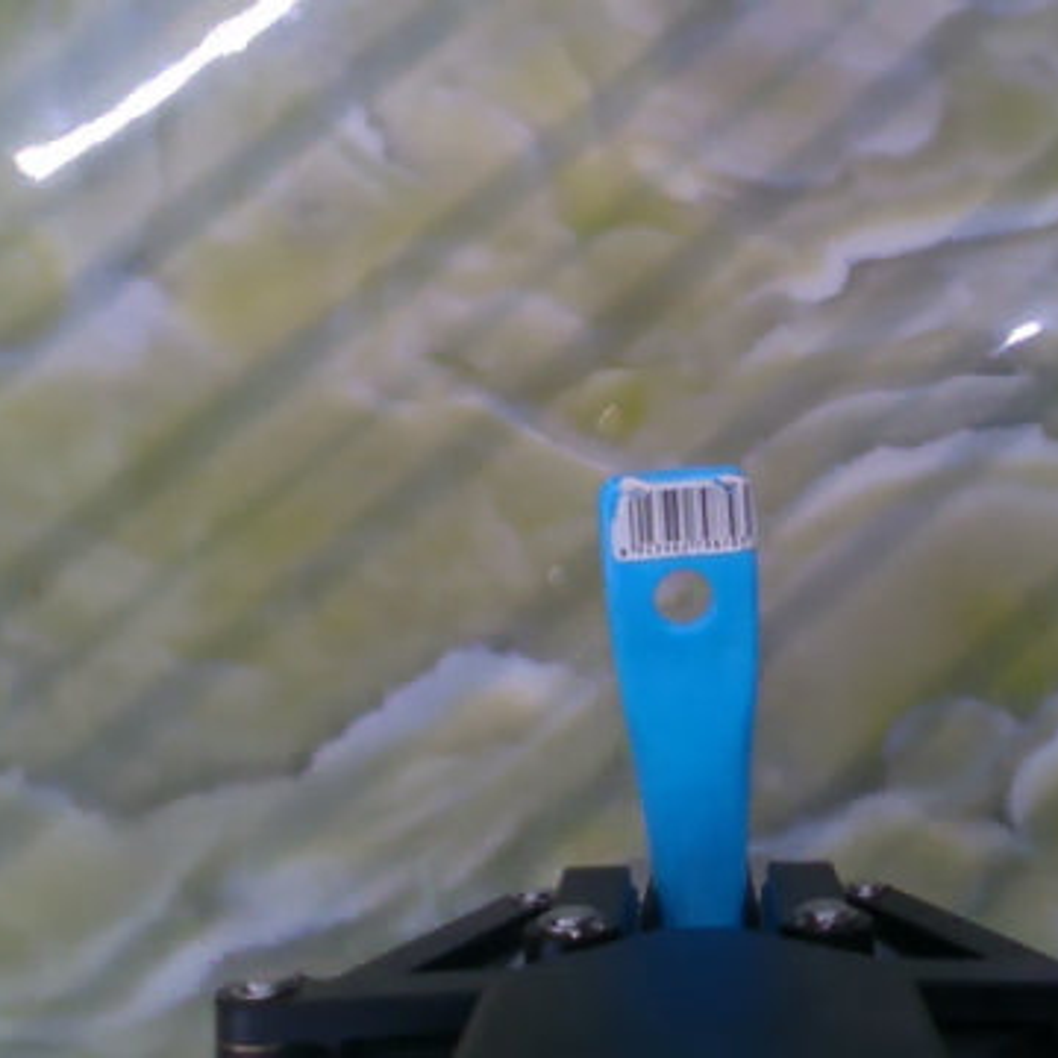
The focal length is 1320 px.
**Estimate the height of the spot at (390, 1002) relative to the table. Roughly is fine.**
It's 0.19 m up.

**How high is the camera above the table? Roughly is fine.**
The camera is at 0.31 m.

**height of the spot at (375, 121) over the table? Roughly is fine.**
Its height is 0.00 m.

